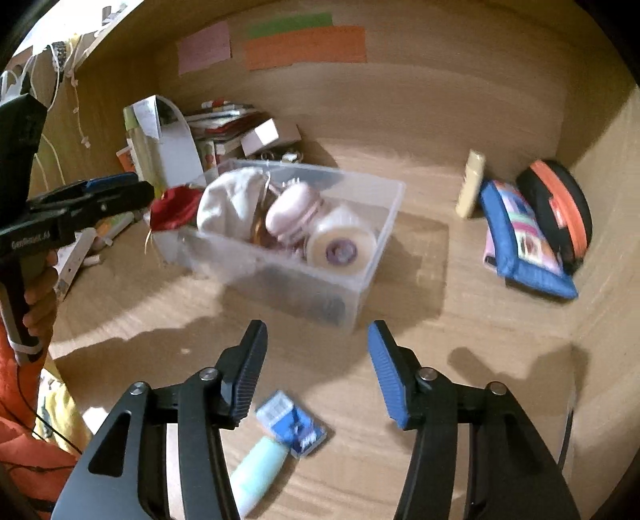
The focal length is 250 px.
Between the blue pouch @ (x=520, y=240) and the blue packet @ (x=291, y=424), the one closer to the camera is the blue packet.
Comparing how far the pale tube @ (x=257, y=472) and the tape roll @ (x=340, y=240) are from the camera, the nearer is the pale tube.
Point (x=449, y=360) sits 18 centimeters from the camera.
